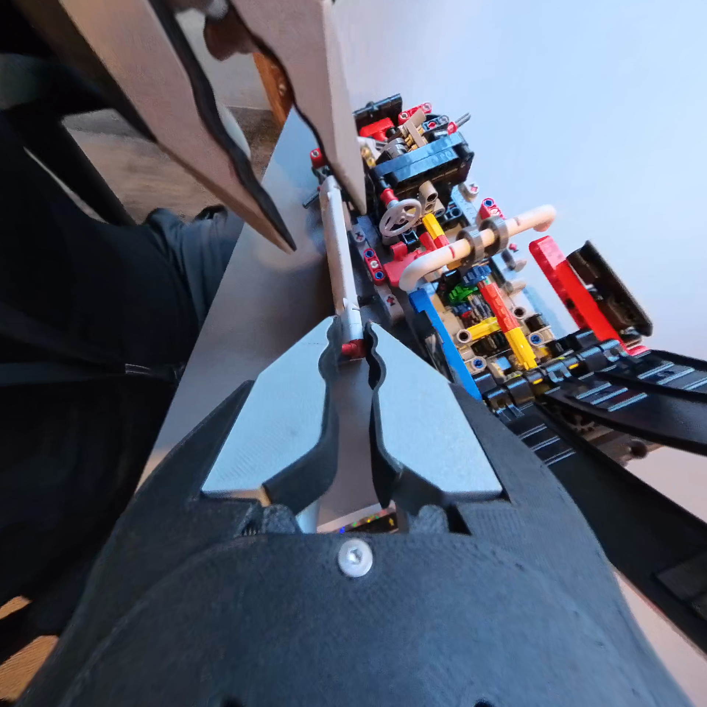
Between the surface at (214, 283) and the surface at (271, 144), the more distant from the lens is the surface at (271, 144).
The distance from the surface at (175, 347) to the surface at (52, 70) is 0.272 meters.
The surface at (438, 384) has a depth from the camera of 0.095 meters.
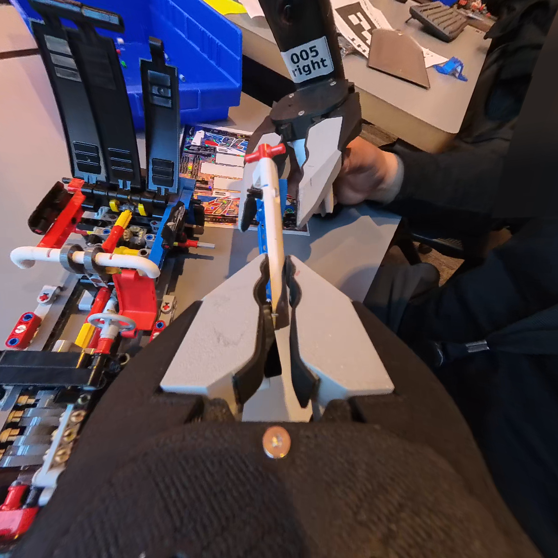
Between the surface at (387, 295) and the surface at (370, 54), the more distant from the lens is the surface at (370, 54).
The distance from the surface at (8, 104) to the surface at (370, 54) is 0.536 meters.
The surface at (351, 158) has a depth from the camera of 0.235 meters.
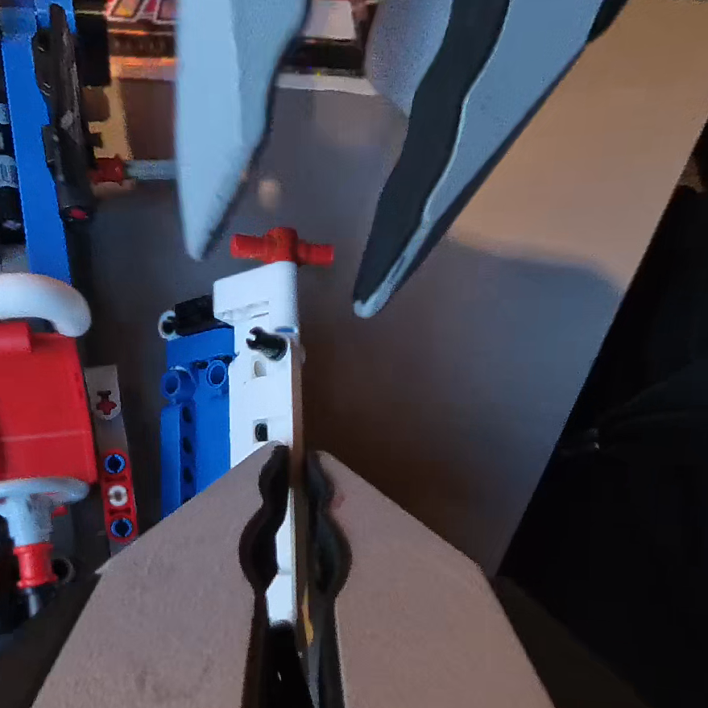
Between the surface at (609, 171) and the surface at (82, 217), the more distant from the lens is the surface at (609, 171).
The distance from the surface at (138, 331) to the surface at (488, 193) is 0.129 meters.
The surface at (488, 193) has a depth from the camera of 0.246 meters.
